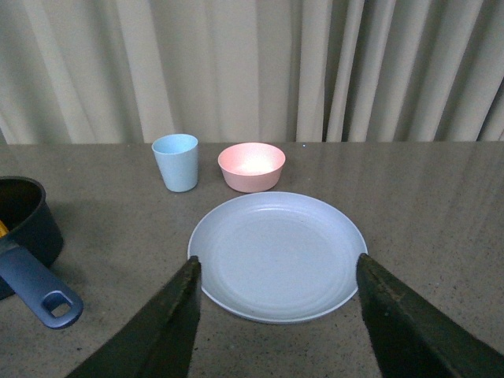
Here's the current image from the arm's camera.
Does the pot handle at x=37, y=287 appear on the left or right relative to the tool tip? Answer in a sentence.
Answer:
To grasp the pot handle at x=37, y=287, the jaws have to slide left.
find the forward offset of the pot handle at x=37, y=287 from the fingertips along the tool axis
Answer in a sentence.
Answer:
The gripper's remaining advance to be level with the pot handle at x=37, y=287 is 11.5 cm.
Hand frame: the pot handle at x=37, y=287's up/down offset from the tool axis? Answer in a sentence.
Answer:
According to the wrist camera, the pot handle at x=37, y=287 sits relative to the claw's center line at 13.5 cm down.
